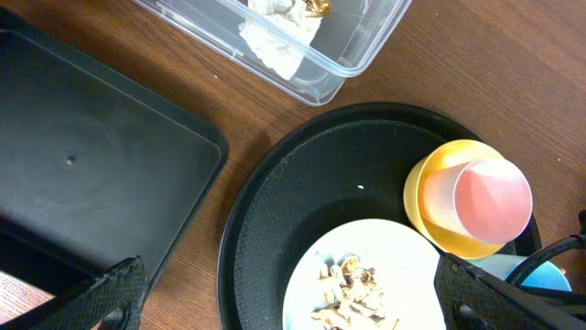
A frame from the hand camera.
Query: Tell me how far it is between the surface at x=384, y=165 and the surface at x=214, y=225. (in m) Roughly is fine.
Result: 0.20 meters.
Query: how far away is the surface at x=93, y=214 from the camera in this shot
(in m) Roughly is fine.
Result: 0.29 meters.
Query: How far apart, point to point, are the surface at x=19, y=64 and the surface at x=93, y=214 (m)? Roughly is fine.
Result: 0.16 meters.
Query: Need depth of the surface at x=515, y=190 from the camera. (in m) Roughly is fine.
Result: 0.26 meters.
